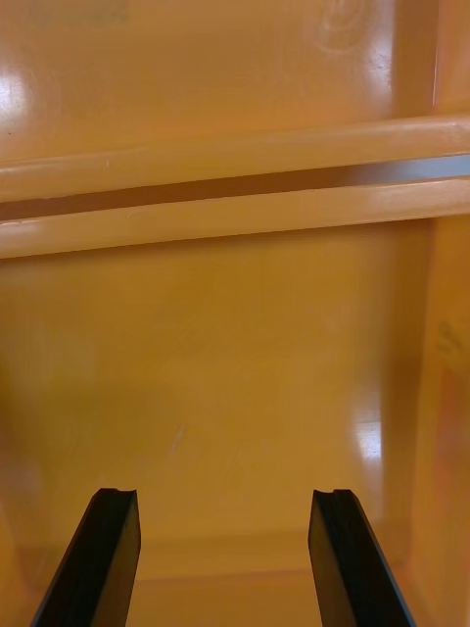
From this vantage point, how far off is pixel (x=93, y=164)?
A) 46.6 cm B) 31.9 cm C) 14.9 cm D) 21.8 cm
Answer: C
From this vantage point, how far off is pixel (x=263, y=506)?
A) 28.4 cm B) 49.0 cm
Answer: A
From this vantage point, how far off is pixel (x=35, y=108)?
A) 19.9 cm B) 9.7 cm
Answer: A
